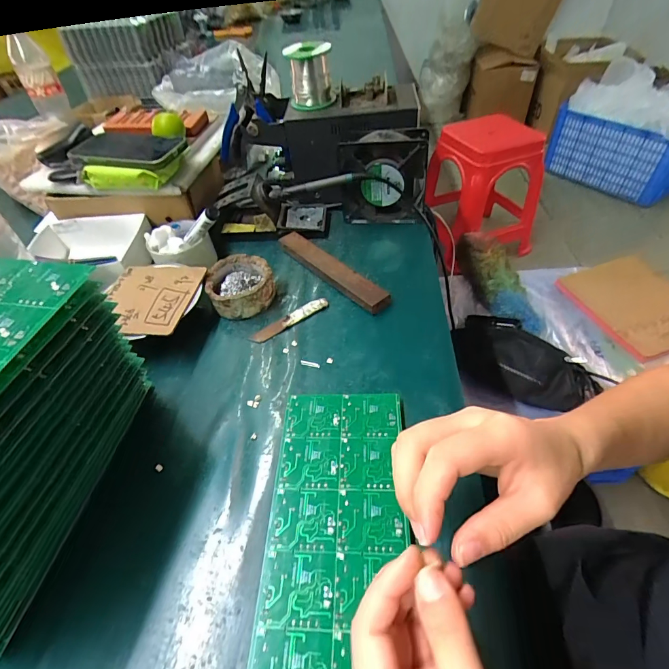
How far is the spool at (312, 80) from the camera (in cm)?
53.1
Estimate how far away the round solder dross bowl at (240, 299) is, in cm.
47.6
